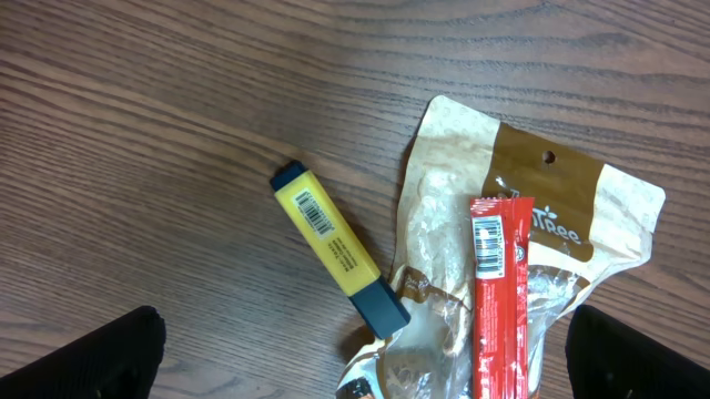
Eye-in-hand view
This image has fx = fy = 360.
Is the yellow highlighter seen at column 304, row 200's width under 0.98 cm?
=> Nope
